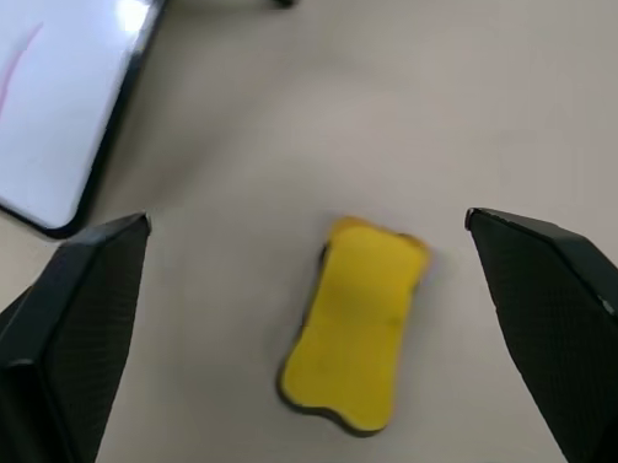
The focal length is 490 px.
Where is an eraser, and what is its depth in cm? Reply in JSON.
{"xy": [356, 324], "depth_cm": 15.8}
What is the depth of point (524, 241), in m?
0.083
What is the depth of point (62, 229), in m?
0.186
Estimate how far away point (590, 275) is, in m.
0.069
